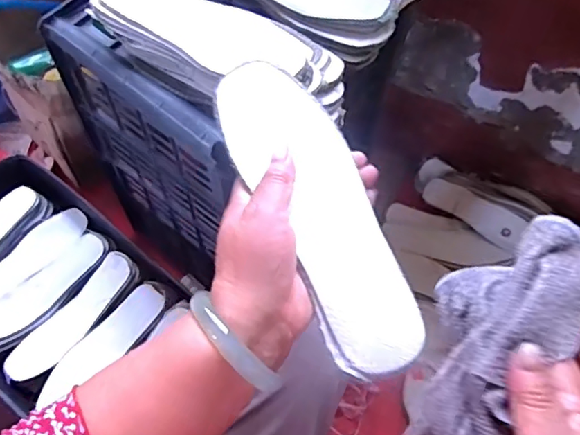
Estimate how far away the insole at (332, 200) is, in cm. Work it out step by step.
Opposite edges: (244, 62), (400, 370)
True size ~ 22.0 cm
Size in pixels = sqrt((400 - 244)**2 + (370 - 62)**2) = 345 px
Focal length ~ 550 px
Depth = focal length * true size / size in pixels = 550 * 22.0 / 345 = 35.1 cm
